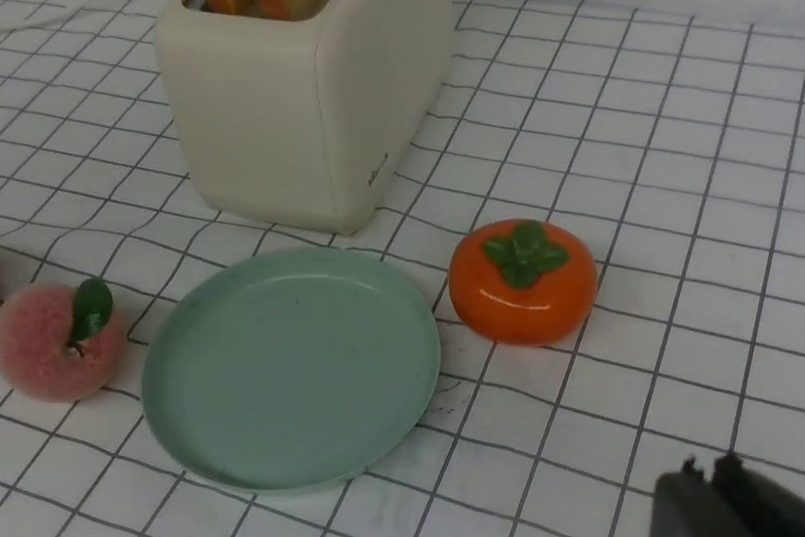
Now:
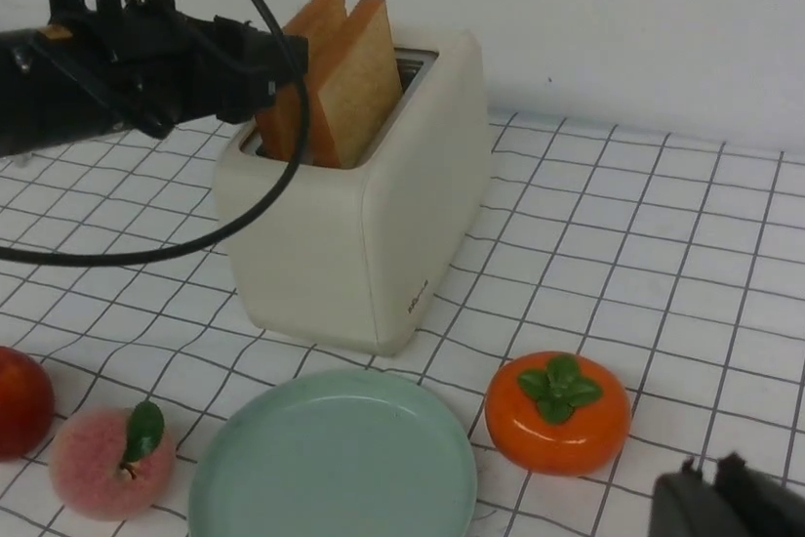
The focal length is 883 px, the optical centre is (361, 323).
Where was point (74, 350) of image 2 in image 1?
[18, 236]
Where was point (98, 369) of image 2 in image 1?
[43, 255]
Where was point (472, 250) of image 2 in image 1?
[435, 128]
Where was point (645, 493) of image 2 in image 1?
[612, 362]
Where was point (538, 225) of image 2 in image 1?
[503, 101]
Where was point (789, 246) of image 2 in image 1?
[760, 116]
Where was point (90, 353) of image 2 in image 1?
[35, 239]
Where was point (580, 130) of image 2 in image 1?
[545, 6]
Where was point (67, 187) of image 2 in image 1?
[7, 75]
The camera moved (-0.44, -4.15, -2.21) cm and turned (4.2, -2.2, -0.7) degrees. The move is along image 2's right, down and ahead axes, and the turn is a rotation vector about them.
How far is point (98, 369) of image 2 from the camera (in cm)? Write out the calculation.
In image 1: (43, 255)
Lens distortion: small
With the camera's turn undone = (43, 255) rotated by (-4.2, 2.2, 0.7) degrees = (82, 317)
Disparity in y = 317 - 369 = -52 px
Pixels from centre = 317 - 323 = -6 px
Depth = (focal length * move down - pixels from centre * move ahead) / disparity = (883 * (-4.15) - (-6) * (-2.21)) / (-52) = (-3664.45 - 13.26) / (-52) = -3677.71 / (-52) = 70.7 cm
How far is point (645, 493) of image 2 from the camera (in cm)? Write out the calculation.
In image 1: (612, 362)
Lens distortion: small
With the camera's turn undone = (612, 362) rotated by (-4.2, 2.2, 0.7) degrees = (650, 431)
Disparity in y = 431 - 493 = -62 px
Pixels from centre = 431 - 323 = 108 px
Depth = (focal length * move down - pixels from centre * move ahead) / disparity = (883 * (-4.15) - 108 * (-2.21)) / (-62) = (-3664.45 - (-238.68)) / (-62) = -3425.77 / (-62) = 55.3 cm
